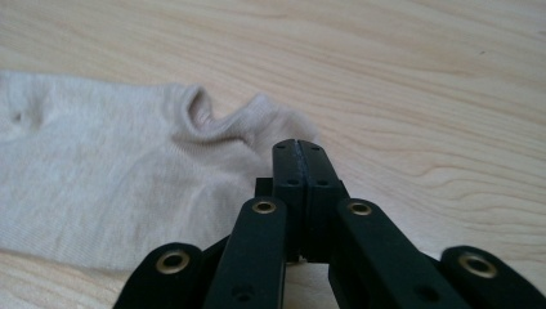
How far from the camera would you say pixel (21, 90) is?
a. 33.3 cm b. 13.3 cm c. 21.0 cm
b.
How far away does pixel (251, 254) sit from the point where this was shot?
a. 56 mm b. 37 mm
a.
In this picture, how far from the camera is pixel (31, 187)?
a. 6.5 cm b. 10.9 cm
b.
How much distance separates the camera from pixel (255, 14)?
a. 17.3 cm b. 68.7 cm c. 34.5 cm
a.
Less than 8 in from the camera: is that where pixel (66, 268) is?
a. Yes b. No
a.
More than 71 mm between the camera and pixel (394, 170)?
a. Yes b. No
a.
